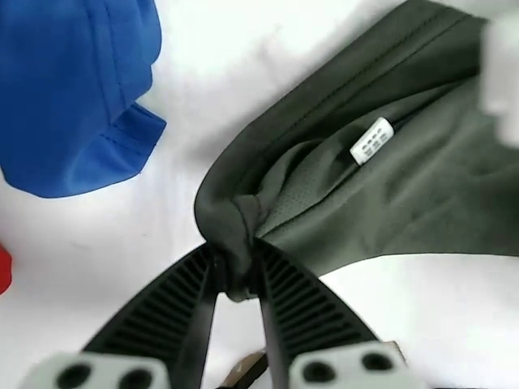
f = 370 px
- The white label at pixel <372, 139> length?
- ~1.9 cm
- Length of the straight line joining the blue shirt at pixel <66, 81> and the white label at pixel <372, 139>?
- ~11.6 cm
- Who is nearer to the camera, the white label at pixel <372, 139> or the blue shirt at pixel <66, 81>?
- the blue shirt
